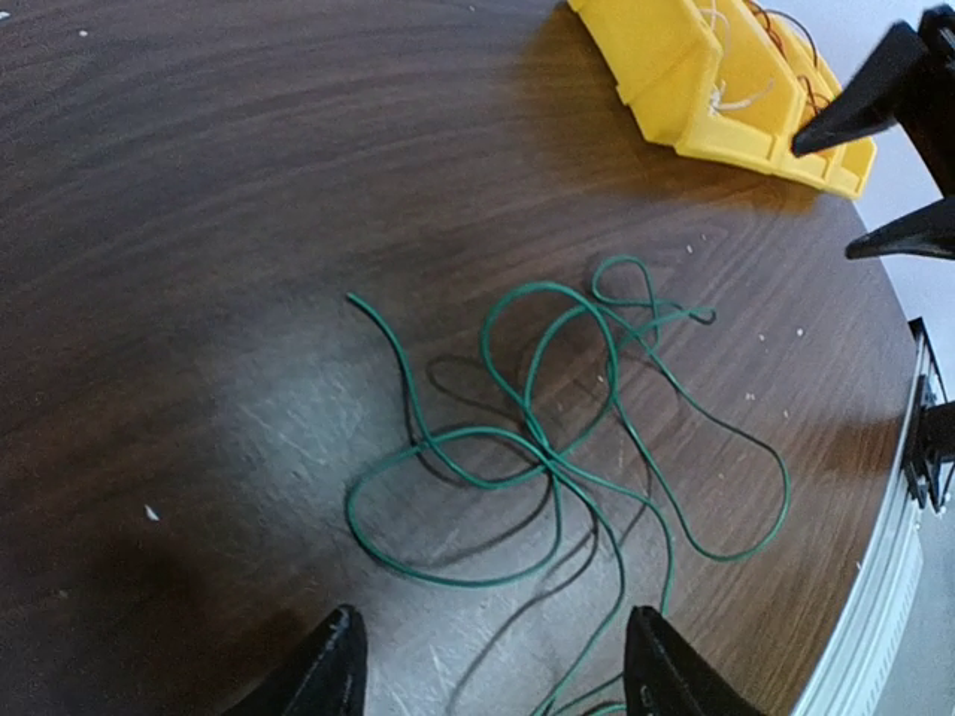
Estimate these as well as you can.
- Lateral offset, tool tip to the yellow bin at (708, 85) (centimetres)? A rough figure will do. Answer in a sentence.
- Taken left-right from the claw, the yellow bin at (708, 85) is located 12 centimetres right.
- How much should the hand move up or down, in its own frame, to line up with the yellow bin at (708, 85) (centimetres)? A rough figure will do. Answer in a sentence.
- The TCP, moving up or down in the gripper's own frame to center on the yellow bin at (708, 85), needs to go 14 centimetres up.
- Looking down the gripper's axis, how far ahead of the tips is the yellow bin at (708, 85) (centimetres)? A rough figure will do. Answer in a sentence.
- Ignoring sideways offset, the yellow bin at (708, 85) is ahead of the fingertips along the approach axis by 21 centimetres.
